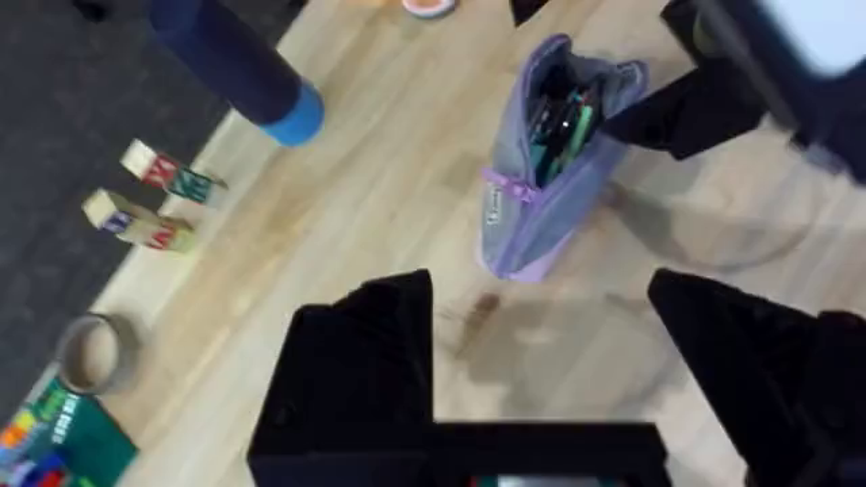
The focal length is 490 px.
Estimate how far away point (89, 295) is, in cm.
164.8
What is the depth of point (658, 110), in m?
0.316
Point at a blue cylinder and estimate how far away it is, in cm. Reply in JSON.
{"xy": [241, 68], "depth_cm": 45.3}
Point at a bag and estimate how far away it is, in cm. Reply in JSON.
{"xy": [533, 211], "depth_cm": 40.4}
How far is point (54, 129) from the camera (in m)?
1.861
